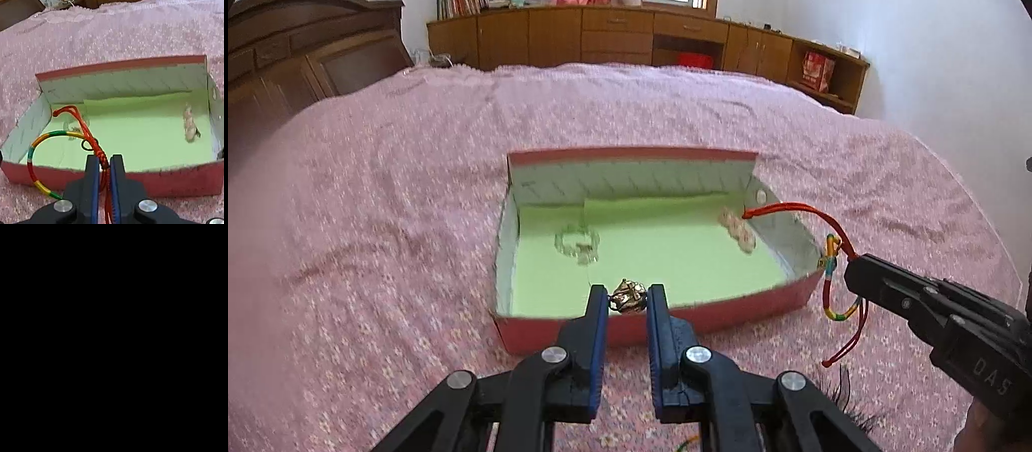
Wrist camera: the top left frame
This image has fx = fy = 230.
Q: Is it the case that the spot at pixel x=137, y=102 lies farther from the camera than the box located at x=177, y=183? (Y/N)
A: Y
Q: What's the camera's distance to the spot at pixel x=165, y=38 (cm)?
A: Roughly 50.9 centimetres
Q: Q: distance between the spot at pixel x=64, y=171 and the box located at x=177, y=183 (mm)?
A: Roughly 111 millimetres
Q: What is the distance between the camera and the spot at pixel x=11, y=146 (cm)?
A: Roughly 30.5 centimetres
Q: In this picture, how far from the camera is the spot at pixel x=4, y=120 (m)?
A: Roughly 0.416 metres
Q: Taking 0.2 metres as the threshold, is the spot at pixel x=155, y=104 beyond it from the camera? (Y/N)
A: Y
